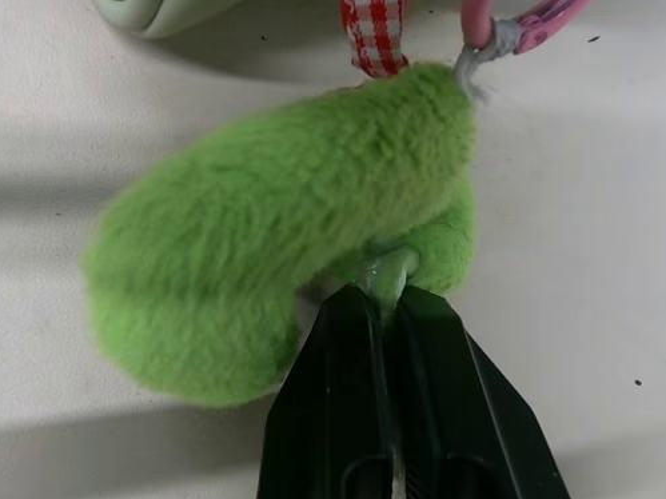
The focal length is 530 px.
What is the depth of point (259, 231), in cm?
6.8
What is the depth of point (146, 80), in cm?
9.9
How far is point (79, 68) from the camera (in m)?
0.095
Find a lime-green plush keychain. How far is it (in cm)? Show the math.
Pixel: (267, 267)
Edges: (99, 341), (474, 131)
Apparent size = √((474 - 99)² + (341 - 131)²) = 430 px
Real size ≈ 6.2 cm
Depth = focal length · real size / apparent size = 530 · 6.2 / 430 = 7.6 cm
